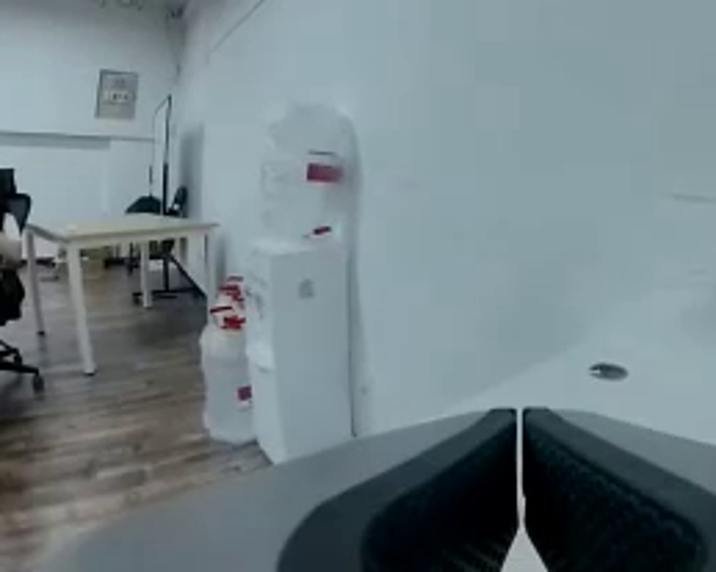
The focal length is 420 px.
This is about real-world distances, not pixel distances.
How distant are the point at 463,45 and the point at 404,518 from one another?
1095mm

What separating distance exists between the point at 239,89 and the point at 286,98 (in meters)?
0.866

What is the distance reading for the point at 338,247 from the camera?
4.826 feet

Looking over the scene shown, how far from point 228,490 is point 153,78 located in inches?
216.48

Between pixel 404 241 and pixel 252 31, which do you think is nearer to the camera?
pixel 404 241

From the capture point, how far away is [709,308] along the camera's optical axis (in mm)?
521

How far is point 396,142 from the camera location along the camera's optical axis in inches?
47.46

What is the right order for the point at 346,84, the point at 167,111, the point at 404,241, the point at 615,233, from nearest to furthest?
1. the point at 615,233
2. the point at 404,241
3. the point at 346,84
4. the point at 167,111

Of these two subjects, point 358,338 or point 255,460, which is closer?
point 358,338

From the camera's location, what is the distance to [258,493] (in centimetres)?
8.3

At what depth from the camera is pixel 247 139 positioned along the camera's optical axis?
8.080 feet

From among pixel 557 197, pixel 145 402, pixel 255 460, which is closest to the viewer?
pixel 557 197

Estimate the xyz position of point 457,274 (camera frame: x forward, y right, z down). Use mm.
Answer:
(1045, 246, -25)

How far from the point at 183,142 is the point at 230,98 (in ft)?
6.131

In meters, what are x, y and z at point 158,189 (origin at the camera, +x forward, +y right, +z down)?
(4.562, -2.170, -0.956)

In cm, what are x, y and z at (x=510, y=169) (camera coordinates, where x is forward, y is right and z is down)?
(85.1, 32.5, -25.5)

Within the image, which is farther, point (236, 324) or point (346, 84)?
point (236, 324)

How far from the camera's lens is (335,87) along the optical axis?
1.502 m

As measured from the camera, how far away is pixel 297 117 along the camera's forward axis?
1346 mm

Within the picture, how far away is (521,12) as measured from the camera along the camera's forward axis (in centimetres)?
75.9

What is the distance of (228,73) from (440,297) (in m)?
2.548

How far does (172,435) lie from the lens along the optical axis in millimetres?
1895

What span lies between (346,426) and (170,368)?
4.480 feet
